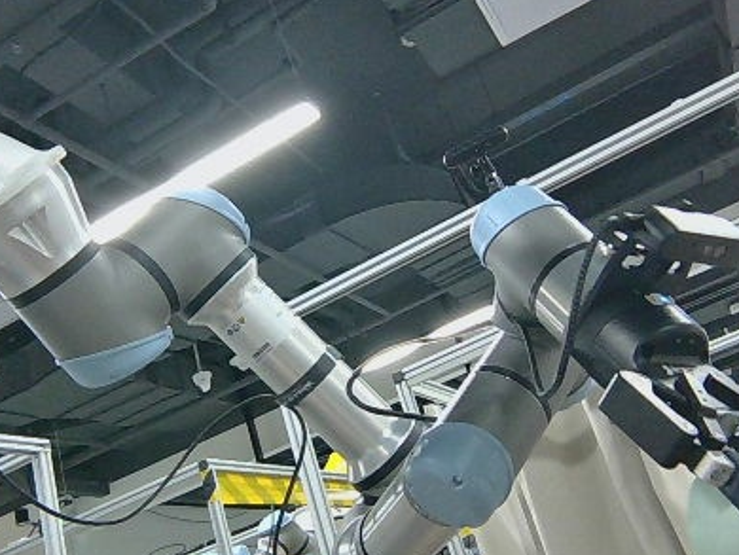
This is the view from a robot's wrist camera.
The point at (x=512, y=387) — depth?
Around 27.1 inches
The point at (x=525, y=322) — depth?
Around 26.9 inches
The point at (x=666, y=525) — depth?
Around 71.7 inches
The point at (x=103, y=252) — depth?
Around 36.2 inches
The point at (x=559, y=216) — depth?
Around 26.4 inches
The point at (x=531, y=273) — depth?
Around 25.5 inches
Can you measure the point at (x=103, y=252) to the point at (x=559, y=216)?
Around 19.4 inches
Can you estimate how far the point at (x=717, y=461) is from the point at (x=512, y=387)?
Around 8.8 inches
